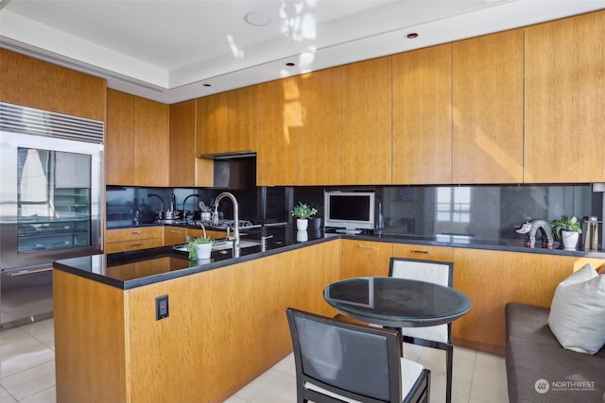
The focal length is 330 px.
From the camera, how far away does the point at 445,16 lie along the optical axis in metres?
2.45

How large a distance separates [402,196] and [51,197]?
352 cm

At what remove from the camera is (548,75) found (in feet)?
8.34

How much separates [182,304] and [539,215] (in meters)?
2.88

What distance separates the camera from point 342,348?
3.81 feet

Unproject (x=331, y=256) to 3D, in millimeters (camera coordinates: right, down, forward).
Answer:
(274, 522, 3162)

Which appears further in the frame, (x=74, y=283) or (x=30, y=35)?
(x=30, y=35)

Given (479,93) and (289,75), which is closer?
(479,93)

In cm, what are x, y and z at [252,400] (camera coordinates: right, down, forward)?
(-31, 123, 205)

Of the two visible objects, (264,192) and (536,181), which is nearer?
(536,181)

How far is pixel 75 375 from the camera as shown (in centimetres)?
172

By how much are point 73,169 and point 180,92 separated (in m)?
1.57

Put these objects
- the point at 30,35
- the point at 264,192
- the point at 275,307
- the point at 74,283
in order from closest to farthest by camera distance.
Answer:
the point at 74,283
the point at 275,307
the point at 30,35
the point at 264,192

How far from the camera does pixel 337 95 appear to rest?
11.3 ft

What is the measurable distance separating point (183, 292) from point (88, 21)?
2.72 m

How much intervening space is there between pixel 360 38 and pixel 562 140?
1762mm

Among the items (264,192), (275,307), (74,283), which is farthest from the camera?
(264,192)

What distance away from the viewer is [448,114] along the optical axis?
292cm

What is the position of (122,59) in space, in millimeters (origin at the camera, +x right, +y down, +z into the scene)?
(-1982, -1560, 3658)

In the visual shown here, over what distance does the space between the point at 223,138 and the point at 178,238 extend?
142 centimetres

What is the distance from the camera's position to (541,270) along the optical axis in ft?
8.04

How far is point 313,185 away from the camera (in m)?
3.67

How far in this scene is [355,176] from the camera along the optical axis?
337 cm
